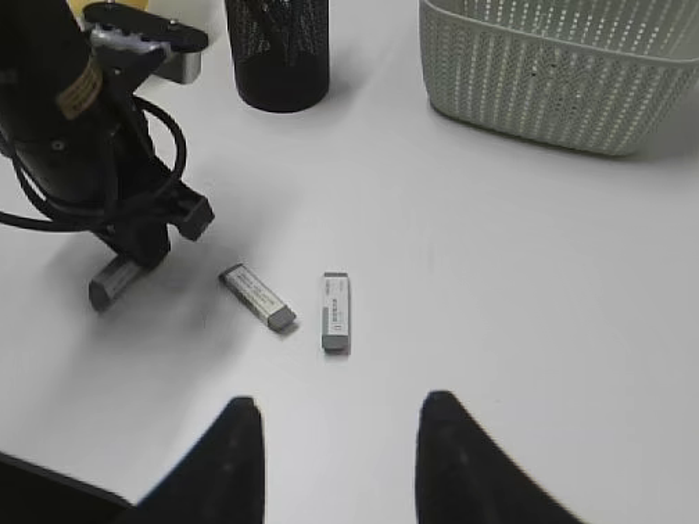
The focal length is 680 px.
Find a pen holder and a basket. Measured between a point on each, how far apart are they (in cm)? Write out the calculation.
Pen holder: at (279, 35), depth: about 46.5 cm
Basket: at (584, 75), depth: about 42.4 cm
Offset across the image: about 19.7 cm
Depth offset = 46.5 - 42.4 = 4.1 cm
Straight-line distance = sqrt(offset across the image^2 + depth offset^2) = sqrt(19.7^2 + 4.1^2) = 20.1 cm
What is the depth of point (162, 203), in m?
0.35
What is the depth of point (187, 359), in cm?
37.8
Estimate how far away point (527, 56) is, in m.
0.43
